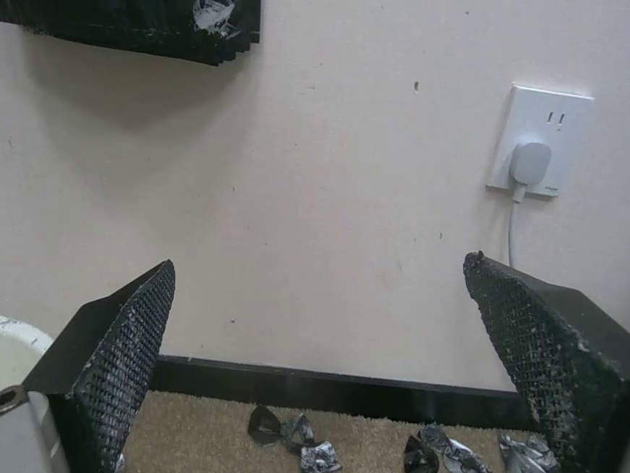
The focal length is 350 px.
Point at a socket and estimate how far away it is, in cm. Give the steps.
Pixel: (541, 137)
Opposite edges: (502, 131), (577, 151)
Span in pixels = √((577 - 502)² + (151 - 131)²) = 78 px
Actual span ≈ 9.3 cm
Depth = focal length × actual span / span in pixels = 350 × 9.3 / 78 = 41.7 cm
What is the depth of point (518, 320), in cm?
9.6
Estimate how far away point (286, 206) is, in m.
0.459
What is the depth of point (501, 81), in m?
0.389
